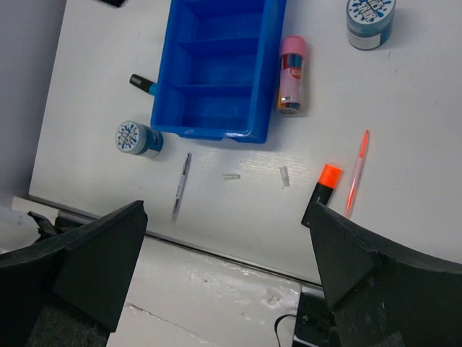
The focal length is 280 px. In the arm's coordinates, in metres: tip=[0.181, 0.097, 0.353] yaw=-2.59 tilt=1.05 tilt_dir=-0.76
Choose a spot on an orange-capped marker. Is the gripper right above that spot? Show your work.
Orange-capped marker: at (323, 192)
Where the gripper would land: (322, 207)
Gap right in the image ≈ 0.003 m
Gap up in the image ≈ 0.023 m
Image right, in the arm's axes = (cos(yaw), sin(yaw)) = (cos(-2.59), sin(-2.59)) = (-0.852, -0.524)
Image up, in the arm's axes = (-sin(yaw), cos(yaw)) = (0.524, -0.852)
Move = gap right · image right + gap up · image up = 0.003 · (-0.852, -0.524) + 0.023 · (0.524, -0.852) = (0.009, -0.021) m
New position = tip + move = (0.181, 0.097) + (0.009, -0.021) = (0.190, 0.076) m
Length of the move = √(0.009² + (-0.021)²) = 0.023 m
Lined up (within 0.02 m)? 0.023 ≥ 0.02, so no
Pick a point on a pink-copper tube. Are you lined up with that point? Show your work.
Pink-copper tube: at (291, 74)
Where the gripper would land: (322, 207)
Gap right in the image ≈ -0.035 m
Gap up in the image ≈ 0.210 m
Image right, in the arm's axes = (cos(yaw), sin(yaw)) = (cos(-2.59), sin(-2.59)) = (-0.852, -0.524)
Image up, in the arm's axes = (-sin(yaw), cos(yaw)) = (0.524, -0.852)
Move = gap right · image right + gap up · image up = -0.035 · (-0.852, -0.524) + 0.210 · (0.524, -0.852) = (0.140, -0.161) m
New position = tip + move = (0.181, 0.097) + (0.140, -0.161) = (0.321, -0.064) m
Length of the move = √(0.140² + (-0.161)²) = 0.213 m
Lined up (within 0.02 m)? 0.213 ≥ 0.02, so no
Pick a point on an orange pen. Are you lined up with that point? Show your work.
Orange pen: at (356, 173)
Where the gripper would land: (322, 207)
Gap right in the image ≈ 0.054 m
Gap up in the image ≈ 0.051 m
Image right, in the arm's axes = (cos(yaw), sin(yaw)) = (cos(-2.59), sin(-2.59)) = (-0.852, -0.524)
Image up, in the arm's axes = (-sin(yaw), cos(yaw)) = (0.524, -0.852)
Move = gap right · image right + gap up · image up = 0.054 · (-0.852, -0.524) + 0.051 · (0.524, -0.852) = (-0.019, -0.072) m
New position = tip + move = (0.181, 0.097) + (-0.019, -0.072) = (0.162, 0.025) m
Length of the move = √((-0.019)² + (-0.072)²) = 0.074 m
Lined up (within 0.02 m)? 0.074 ≥ 0.02, so no
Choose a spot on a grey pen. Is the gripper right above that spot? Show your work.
Grey pen: at (181, 186)
Where the gripper would land: (322, 207)
Gap right in the image ≈ -0.271 m
Gap up in the image ≈ 0.041 m
Image right, in the arm's axes = (cos(yaw), sin(yaw)) = (cos(-2.59), sin(-2.59)) = (-0.852, -0.524)
Image up, in the arm's axes = (-sin(yaw), cos(yaw)) = (0.524, -0.852)
Move = gap right · image right + gap up · image up = -0.271 · (-0.852, -0.524) + 0.041 · (0.524, -0.852) = (0.252, 0.107) m
New position = tip + move = (0.181, 0.097) + (0.252, 0.107) = (0.433, 0.204) m
Length of the move = √(0.252² + 0.107²) = 0.274 m
Lined up (within 0.02 m)? 0.274 ≥ 0.02, so no
